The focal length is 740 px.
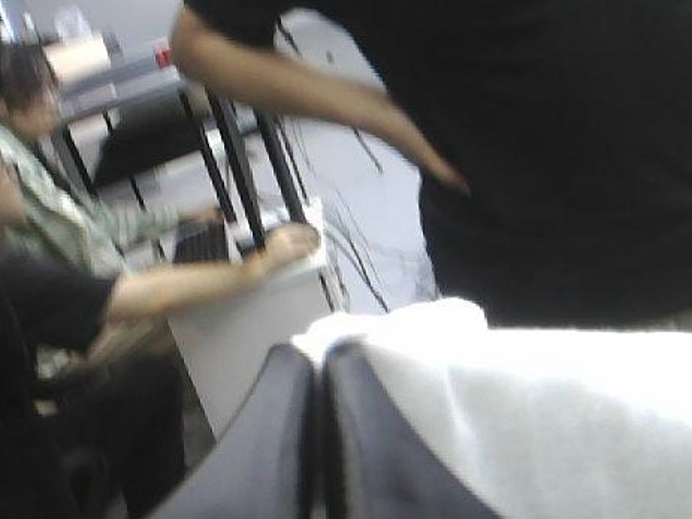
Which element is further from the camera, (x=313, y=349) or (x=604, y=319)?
(x=604, y=319)

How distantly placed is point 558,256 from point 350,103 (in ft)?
0.878

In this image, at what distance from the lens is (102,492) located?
1430mm

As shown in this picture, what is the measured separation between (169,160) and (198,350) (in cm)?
76.2

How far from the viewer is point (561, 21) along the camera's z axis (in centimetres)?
62.9

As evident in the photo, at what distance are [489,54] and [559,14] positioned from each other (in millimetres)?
67

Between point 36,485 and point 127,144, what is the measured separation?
130.9 cm

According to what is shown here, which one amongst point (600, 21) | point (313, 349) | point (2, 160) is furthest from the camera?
point (2, 160)

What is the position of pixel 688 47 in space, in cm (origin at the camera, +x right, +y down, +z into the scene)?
(29.8, -18.6, 65.2)

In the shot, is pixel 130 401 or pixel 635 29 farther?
pixel 130 401

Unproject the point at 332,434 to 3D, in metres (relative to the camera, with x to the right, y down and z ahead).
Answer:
(-0.002, 0.023, 0.098)

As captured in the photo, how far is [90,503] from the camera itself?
1.407 meters

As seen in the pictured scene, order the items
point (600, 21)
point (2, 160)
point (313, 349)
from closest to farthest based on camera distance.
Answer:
1. point (313, 349)
2. point (600, 21)
3. point (2, 160)

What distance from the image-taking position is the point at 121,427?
4.925 ft

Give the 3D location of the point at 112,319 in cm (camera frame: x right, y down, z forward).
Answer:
(-43.3, 11.1, 137.0)

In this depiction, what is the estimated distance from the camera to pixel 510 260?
31.81 inches

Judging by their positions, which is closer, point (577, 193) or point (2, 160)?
point (577, 193)

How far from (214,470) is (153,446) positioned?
1597 millimetres

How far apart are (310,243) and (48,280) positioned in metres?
0.507

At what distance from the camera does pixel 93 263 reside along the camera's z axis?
151.2cm

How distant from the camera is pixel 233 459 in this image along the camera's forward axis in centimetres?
8.4

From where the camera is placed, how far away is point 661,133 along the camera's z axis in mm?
694

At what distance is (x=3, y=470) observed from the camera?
2.997 feet
